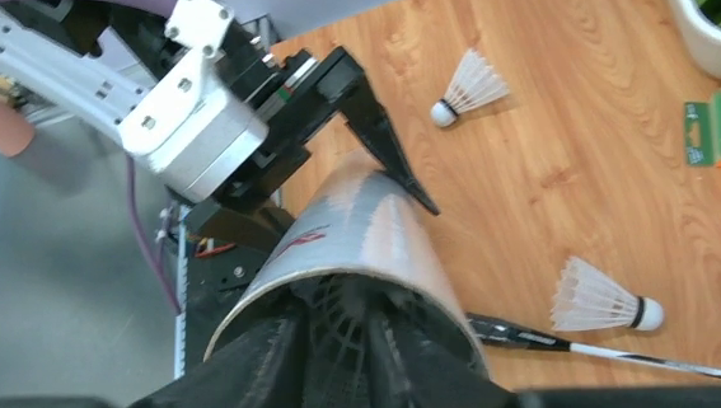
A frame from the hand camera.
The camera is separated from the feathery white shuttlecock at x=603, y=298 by 42.8 cm.
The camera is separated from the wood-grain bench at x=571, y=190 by 52.2 cm.
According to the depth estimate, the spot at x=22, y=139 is 81.6 cm from the camera.
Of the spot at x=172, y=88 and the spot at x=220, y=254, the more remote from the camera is the spot at x=220, y=254.
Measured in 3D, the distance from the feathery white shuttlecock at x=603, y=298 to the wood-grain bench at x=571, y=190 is 12.8 cm.
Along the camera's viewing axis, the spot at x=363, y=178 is 26.8 cm out.
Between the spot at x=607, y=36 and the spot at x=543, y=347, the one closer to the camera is the spot at x=543, y=347.
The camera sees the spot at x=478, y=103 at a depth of 58.7 cm.
